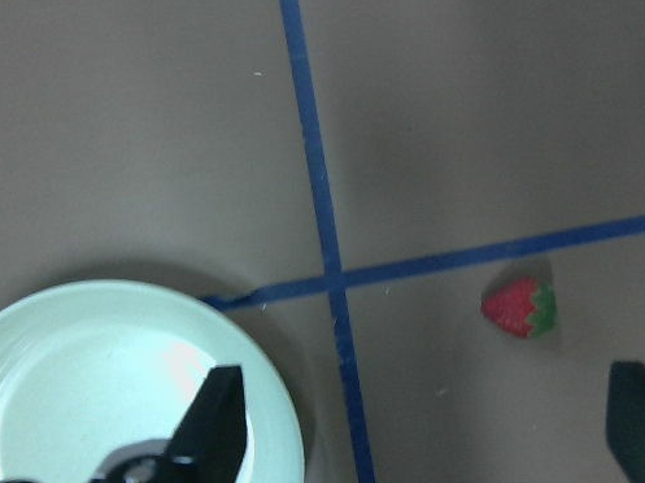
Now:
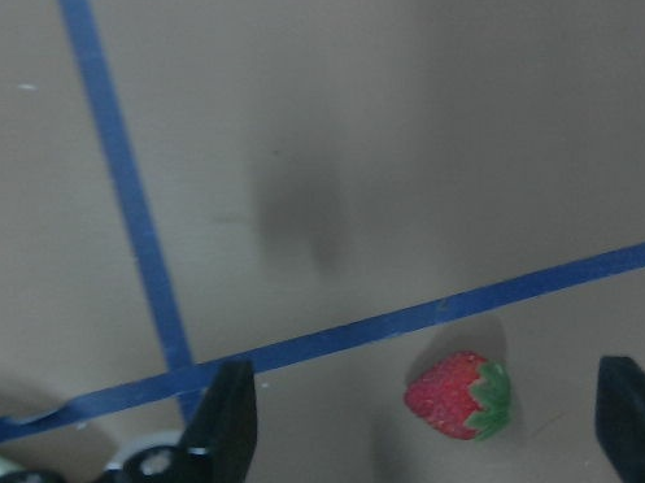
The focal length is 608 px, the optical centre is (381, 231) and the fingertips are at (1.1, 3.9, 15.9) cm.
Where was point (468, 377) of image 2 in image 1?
[528, 289]
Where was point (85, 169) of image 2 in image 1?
[287, 131]
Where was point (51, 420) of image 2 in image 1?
[245, 300]
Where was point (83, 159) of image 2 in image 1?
[287, 124]
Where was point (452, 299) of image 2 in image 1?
[517, 241]
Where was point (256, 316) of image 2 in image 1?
[385, 242]
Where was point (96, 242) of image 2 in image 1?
[289, 181]
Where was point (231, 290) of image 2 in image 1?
[371, 222]
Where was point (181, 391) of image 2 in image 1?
[331, 289]
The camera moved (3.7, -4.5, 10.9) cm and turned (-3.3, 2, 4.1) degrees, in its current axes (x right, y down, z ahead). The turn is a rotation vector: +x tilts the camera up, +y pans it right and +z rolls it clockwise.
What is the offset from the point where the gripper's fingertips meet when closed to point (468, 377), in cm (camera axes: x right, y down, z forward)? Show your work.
Same point in image 1: (528, 289)
Lens distortion: small
Without the rotation = (528, 289) rotated by (3.3, -2, -4.1) degrees = (508, 244)
Shift in y = 244 - 377 = -133 px
Pixels from centre = 244 - 231 = 13 px
Depth = (focal length · move down - pixels from centre · move ahead) / shift = (608 · (-4.5) - 13 · 10.9) / (-133) = (-2736 - 141.7) / (-133) = -2877.7 / (-133) = 21.6 cm
Right of the camera = (x - centre x) · depth / focal length = (468 - 381) · 21.6 / 608 = 3.1 cm
Down from the camera = (y - centre y) · depth / focal length = (377 - 231) · 21.6 / 608 = 5.2 cm
Offset = (right, down, depth) - fingertips = (3.1, 5.2, 21.6) - (1.1, 3.9, 15.9) = (2.0, 1.3, 5.7) cm
Between the fingers? no
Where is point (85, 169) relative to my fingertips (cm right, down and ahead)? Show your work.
Same point in image 1: (287, 131)
Lens distortion: small
Without the rotation = (287, 131) rotated by (3.3, -2, -4.1) degrees = (256, 102)
Shift in x = 256 - 85 = 171 px
Pixels from centre = 256 - 381 = -125 px
Depth = (focal length · move right - pixels from centre · move ahead) / shift = (608 · 3.7 - (-125) · 10.9) / 171 = (2249.6 - (-1362.5)) / 171 = 3612.1 / 171 = 21.1 cm
Right of the camera = (x - centre x) · depth / focal length = (85 - 381) · 21.1 / 608 = -10.3 cm
Down from the camera = (y - centre y) · depth / focal length = (169 - 231) · 21.1 / 608 = -2.2 cm
Offset = (right, down, depth) - fingertips = (-10.3, -2.2, 21.1) - (1.1, 3.9, 15.9) = (-11.4, -6.1, 5.2) cm
Between the fingers? no
